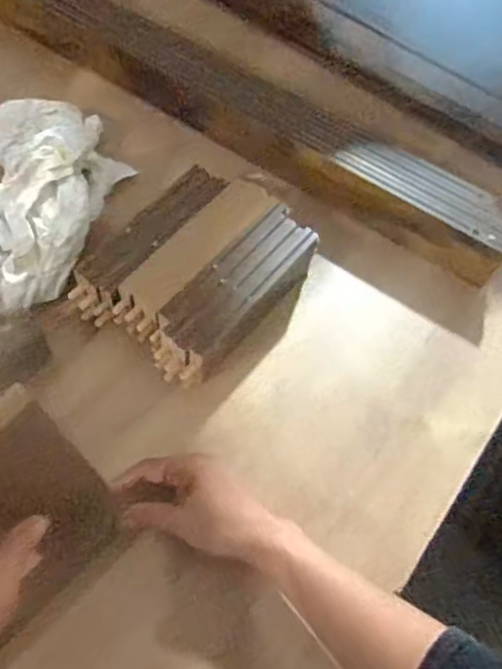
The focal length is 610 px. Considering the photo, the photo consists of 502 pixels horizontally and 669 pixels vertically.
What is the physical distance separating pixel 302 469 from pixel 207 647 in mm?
170

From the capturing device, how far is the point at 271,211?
0.617 metres

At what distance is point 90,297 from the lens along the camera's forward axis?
1.894ft

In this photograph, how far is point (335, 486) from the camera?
562 mm

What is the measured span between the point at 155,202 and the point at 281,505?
1.061 ft

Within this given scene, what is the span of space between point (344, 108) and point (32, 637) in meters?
0.728

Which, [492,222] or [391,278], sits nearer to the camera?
[492,222]

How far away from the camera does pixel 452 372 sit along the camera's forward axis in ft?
2.041

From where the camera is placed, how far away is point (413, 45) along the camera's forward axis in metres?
0.762

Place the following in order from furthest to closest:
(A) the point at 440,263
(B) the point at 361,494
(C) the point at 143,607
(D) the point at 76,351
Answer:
(A) the point at 440,263 > (D) the point at 76,351 > (B) the point at 361,494 > (C) the point at 143,607

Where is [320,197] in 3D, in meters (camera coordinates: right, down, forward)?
(0.077, -0.157, 0.717)

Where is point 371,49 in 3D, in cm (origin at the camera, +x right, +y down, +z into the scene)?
(14.9, -36.1, 79.9)

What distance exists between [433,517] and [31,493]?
1.180ft

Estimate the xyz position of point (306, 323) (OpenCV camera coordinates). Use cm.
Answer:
(5.5, -1.2, 63.6)

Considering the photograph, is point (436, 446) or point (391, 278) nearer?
point (436, 446)

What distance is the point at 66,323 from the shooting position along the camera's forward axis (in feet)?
2.016

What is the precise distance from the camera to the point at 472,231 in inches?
25.14

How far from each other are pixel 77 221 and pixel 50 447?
0.283 metres

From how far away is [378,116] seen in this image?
827 millimetres

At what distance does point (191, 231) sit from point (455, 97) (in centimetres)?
38.1

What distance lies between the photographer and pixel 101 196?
0.634 m

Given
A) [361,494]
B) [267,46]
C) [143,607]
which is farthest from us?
[267,46]

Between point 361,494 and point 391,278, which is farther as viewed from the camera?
point 391,278
